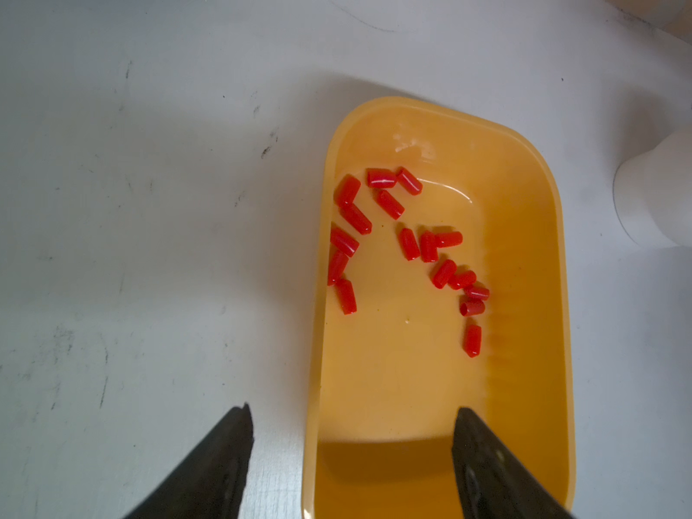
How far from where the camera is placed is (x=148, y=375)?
0.577 feet

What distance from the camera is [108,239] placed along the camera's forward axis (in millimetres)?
179

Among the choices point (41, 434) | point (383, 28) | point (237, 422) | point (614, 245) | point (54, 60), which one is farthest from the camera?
point (614, 245)

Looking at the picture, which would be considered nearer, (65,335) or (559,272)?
(65,335)

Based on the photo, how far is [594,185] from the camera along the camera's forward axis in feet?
0.993

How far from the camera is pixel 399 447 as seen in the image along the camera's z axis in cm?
20.8

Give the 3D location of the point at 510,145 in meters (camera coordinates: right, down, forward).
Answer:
(0.113, -0.074, 0.196)

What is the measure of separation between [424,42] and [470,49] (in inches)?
2.06

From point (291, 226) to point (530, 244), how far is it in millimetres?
176

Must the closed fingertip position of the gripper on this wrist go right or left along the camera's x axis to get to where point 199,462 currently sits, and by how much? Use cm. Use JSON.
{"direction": "left", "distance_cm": 3.8}

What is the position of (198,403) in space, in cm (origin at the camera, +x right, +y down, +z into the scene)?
(-9.1, 8.3, 18.1)

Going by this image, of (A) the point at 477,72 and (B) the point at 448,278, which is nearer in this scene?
(B) the point at 448,278

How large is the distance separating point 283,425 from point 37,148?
8.58 inches

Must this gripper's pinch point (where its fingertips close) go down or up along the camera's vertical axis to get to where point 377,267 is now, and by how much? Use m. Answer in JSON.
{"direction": "up", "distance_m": 0.045}

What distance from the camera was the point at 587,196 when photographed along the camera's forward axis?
297 mm

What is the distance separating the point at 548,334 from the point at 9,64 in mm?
376

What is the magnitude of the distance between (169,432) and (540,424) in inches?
9.33

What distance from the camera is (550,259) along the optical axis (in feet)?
0.649

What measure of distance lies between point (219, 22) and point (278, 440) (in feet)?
0.918

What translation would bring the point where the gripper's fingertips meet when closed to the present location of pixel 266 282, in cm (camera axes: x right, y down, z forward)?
(-5.6, -3.5, 10.4)

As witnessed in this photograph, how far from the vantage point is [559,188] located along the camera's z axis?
0.288 m

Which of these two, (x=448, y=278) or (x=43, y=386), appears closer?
(x=43, y=386)

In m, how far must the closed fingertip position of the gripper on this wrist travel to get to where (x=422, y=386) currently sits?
0.140

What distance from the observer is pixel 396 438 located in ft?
0.682

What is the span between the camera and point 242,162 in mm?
206

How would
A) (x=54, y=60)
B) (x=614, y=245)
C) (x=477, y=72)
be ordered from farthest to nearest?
(x=614, y=245)
(x=477, y=72)
(x=54, y=60)

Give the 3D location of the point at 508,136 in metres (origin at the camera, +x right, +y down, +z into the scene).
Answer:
(0.109, -0.077, 0.191)
